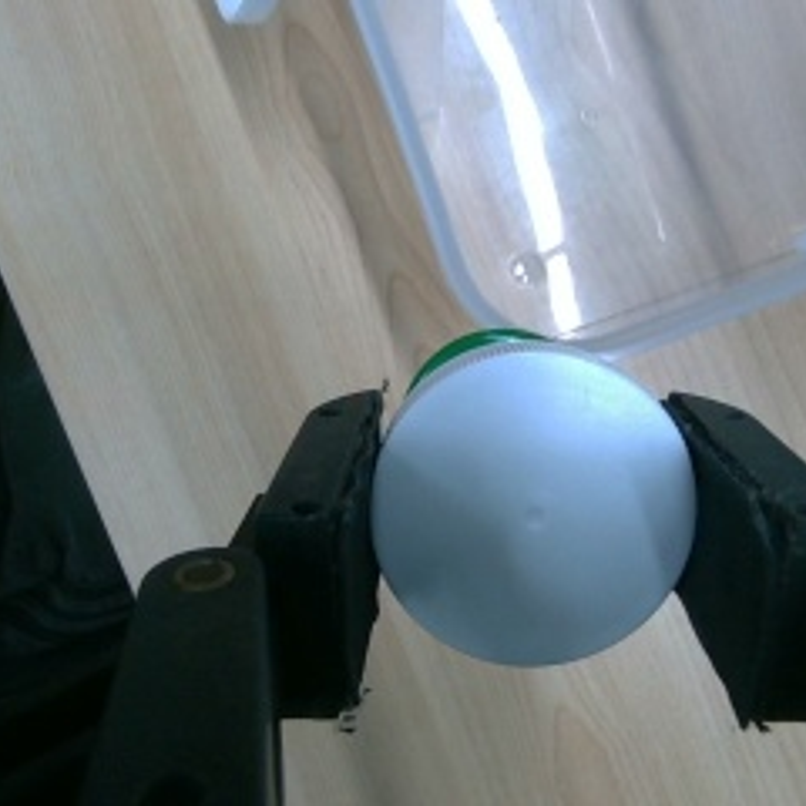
Input: Could the gripper sweep through the whole left half of the photo and hit the part of the white container seen at 680,156?
Output: No.
Input: Which direction, left or right, would you tug the white container seen at 680,156 to get it nearer the middle of the image?
Output: Left.
